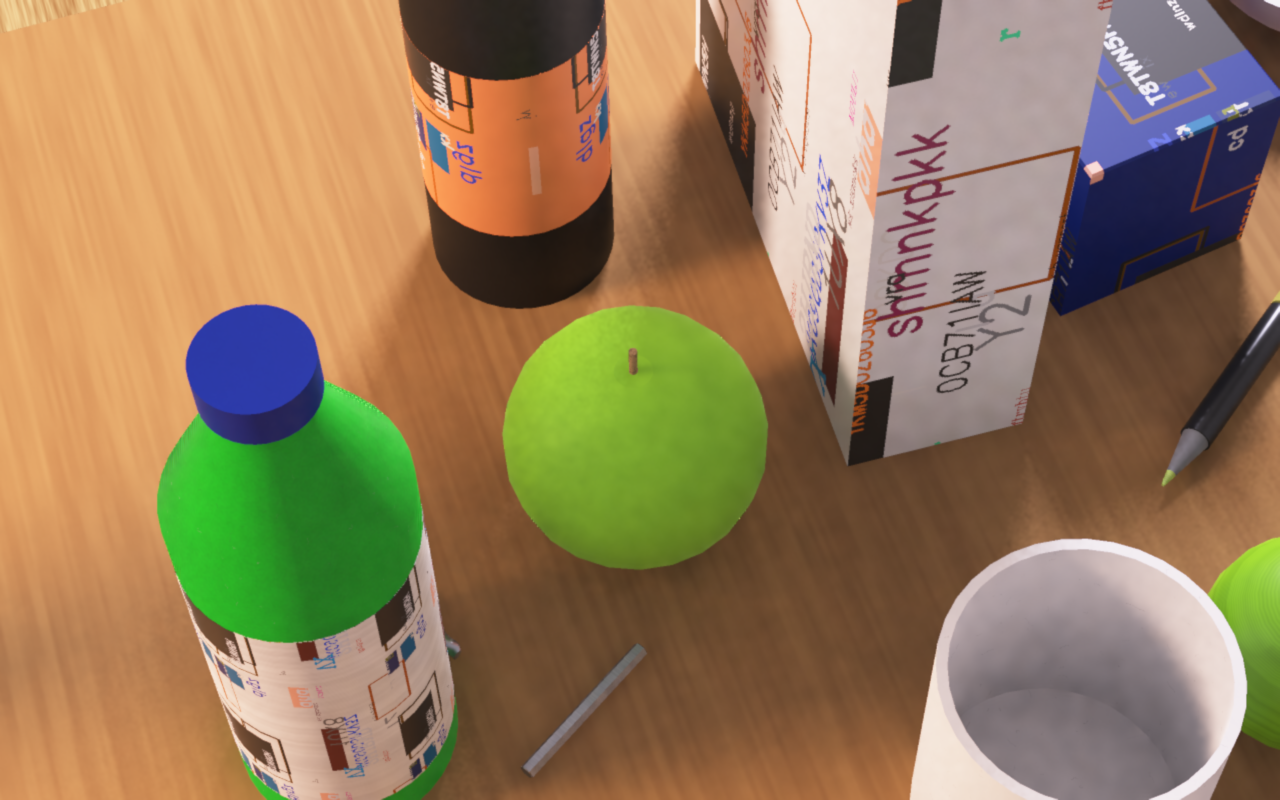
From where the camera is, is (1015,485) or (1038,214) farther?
(1015,485)

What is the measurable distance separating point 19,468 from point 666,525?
21.3 cm

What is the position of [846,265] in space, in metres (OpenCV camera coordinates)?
(0.059, -0.038, 0.716)

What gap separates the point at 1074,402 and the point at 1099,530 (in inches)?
1.83

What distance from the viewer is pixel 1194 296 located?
2.668ft

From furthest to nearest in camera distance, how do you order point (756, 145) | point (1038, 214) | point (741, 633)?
point (756, 145) → point (741, 633) → point (1038, 214)

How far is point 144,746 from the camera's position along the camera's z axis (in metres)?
0.734

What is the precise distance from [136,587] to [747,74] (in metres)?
0.246

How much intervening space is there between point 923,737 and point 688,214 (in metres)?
0.226

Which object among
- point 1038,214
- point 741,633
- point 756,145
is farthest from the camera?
point 756,145

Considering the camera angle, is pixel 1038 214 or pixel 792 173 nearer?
pixel 1038 214

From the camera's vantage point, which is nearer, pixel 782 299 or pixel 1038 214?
pixel 1038 214

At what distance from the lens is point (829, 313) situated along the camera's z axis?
29.65 inches

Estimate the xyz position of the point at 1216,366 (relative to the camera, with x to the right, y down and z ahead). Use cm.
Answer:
(18.3, -1.1, 79.9)

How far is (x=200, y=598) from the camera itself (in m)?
0.617

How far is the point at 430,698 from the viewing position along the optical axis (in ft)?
2.254

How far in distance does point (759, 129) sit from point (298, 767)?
0.250 meters

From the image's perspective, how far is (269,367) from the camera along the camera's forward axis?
569mm

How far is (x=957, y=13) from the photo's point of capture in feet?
1.995

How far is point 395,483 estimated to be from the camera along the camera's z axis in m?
0.612

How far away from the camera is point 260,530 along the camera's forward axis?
0.592 meters

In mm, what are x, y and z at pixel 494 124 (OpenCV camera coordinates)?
(-43, -80, 734)

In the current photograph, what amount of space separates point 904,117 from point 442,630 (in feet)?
0.619
